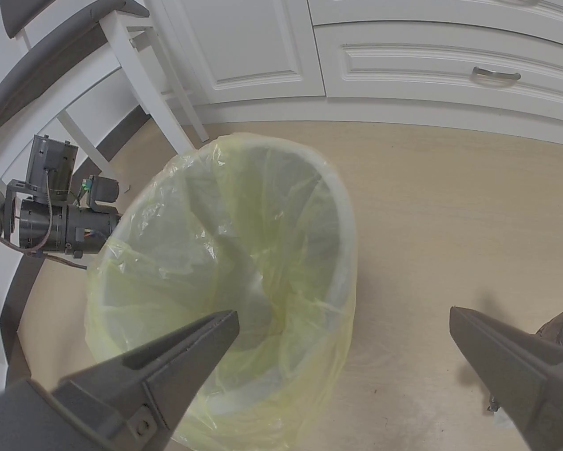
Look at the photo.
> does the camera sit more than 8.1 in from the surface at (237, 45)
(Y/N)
Y
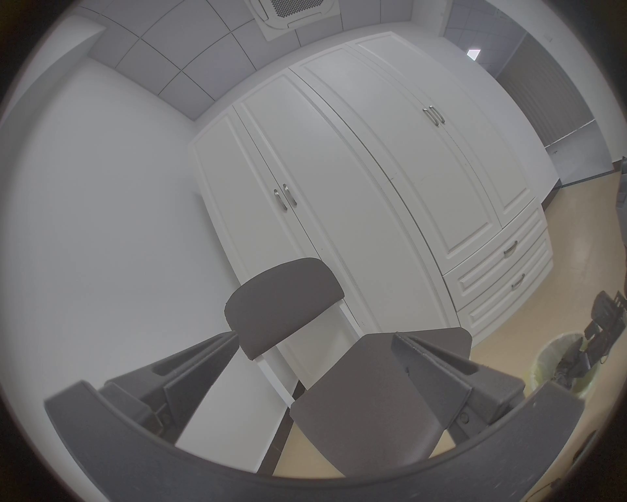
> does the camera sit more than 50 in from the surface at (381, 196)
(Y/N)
N
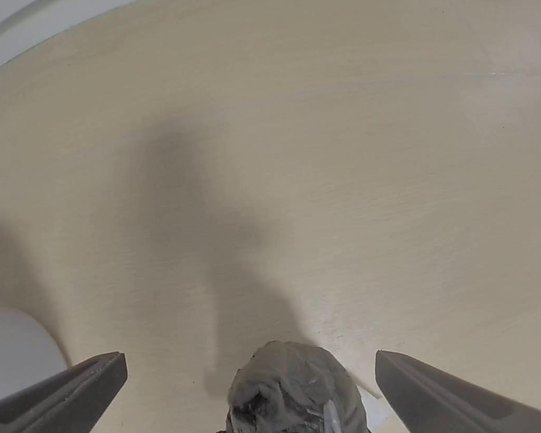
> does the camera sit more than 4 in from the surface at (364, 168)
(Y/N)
Y
